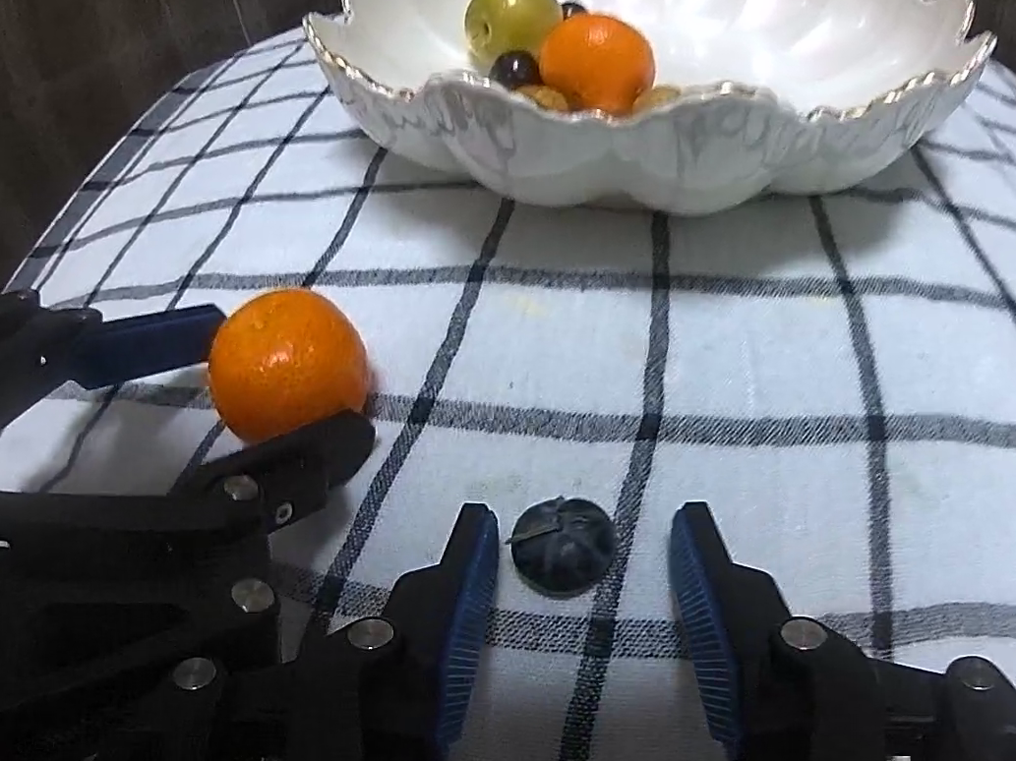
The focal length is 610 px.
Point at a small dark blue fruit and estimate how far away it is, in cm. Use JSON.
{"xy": [564, 547], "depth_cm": 11.9}
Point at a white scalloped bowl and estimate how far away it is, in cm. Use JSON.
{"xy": [672, 161], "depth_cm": 14.6}
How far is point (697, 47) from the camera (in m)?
0.29
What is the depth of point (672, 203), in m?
0.17
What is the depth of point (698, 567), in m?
0.10
